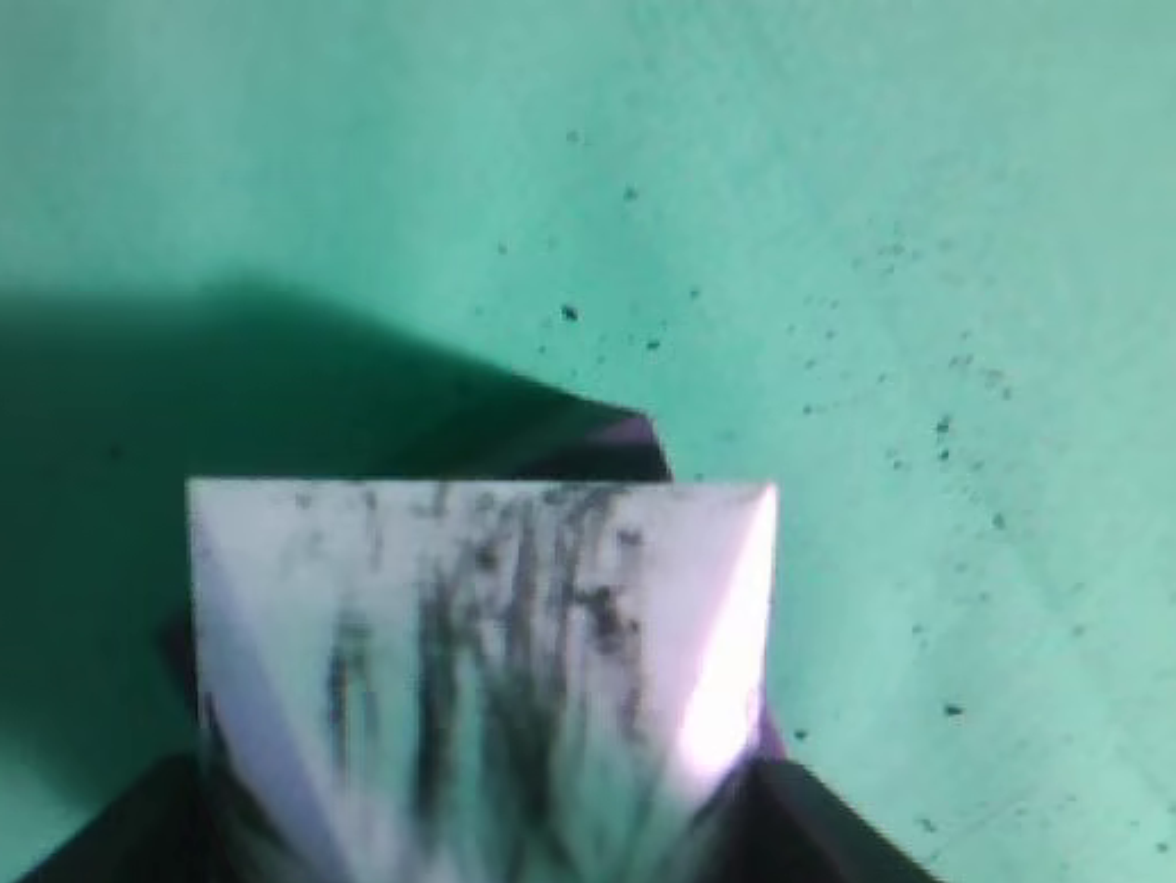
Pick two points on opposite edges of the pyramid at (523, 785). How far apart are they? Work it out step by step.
Real size ≈ 4.9 cm
Edge pixels: (212, 785), (740, 785)
Size in the image = 740 − 212 = 528 px
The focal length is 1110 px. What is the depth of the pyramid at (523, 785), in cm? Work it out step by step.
Depth = focal length × real size ÷ size in the image = 1110 × 4.9 ÷ 528 = 10.3 cm
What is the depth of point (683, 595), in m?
0.102
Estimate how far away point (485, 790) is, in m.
0.097
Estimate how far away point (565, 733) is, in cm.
9.8
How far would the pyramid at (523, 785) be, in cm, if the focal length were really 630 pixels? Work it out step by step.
Depth = focal length × real size ÷ size in the image = 630 × 4.9 ÷ 528 = 5.8 cm
